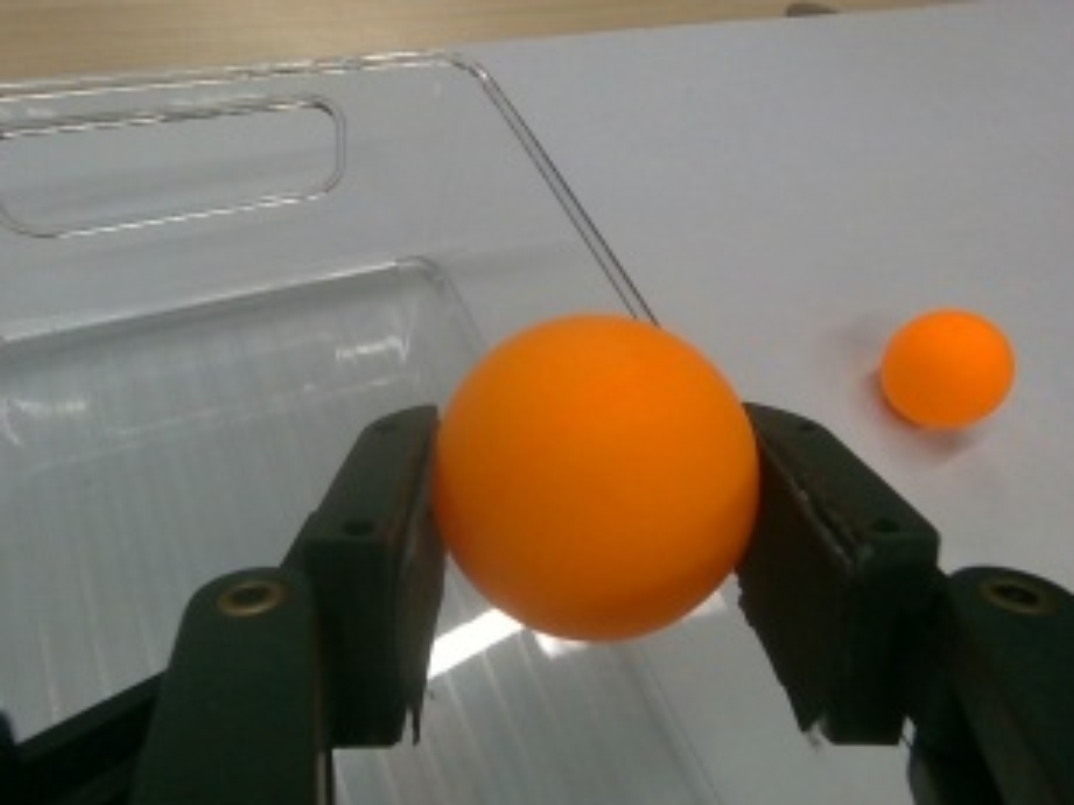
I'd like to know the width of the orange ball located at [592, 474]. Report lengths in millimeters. 34
